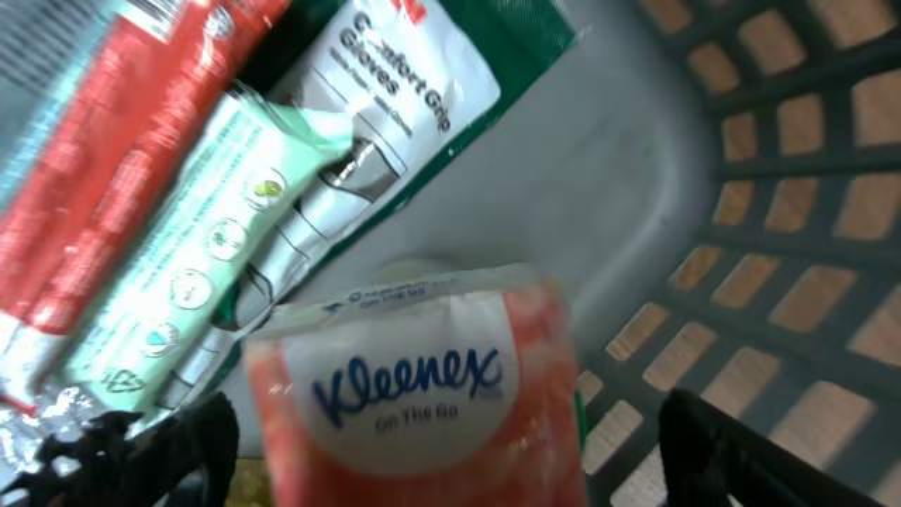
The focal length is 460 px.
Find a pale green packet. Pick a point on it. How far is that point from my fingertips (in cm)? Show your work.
Where the fingertips would meet: at (447, 416), depth ≈ 9.5 cm
Pale green packet: at (258, 157), depth ≈ 13.5 cm
Forward = object depth - fingertip depth = 13.5 - 9.5 = 4.0 cm
Right of the fingertips ≈ -5.6 cm
Down from the fingertips ≈ -6.3 cm
Straight-line distance = √(forward² + right² + down²) = √(4.0² + (-5.6)² + (-6.3)²) = 9.3 cm
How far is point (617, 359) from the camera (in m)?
0.171
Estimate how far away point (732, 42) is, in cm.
15.0
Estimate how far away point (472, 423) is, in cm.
7.3
